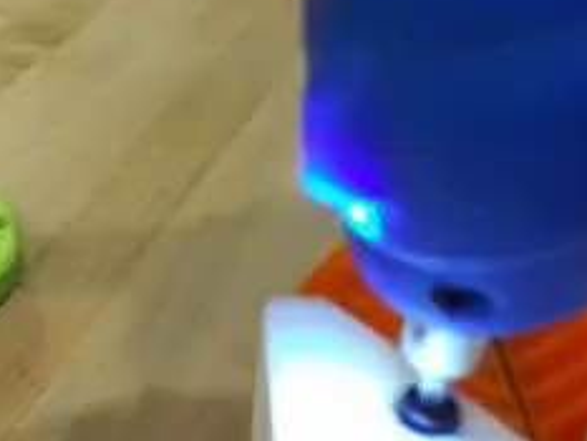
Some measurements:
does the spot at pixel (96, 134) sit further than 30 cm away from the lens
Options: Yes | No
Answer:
Yes
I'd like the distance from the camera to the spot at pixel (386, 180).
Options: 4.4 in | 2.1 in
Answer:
4.4 in
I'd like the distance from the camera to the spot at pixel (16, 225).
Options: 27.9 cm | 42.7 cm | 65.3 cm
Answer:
42.7 cm
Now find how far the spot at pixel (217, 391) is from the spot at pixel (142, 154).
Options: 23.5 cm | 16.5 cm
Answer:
16.5 cm
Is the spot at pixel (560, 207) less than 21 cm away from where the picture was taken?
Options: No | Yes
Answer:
Yes
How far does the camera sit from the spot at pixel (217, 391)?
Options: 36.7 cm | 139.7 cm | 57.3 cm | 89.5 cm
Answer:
36.7 cm
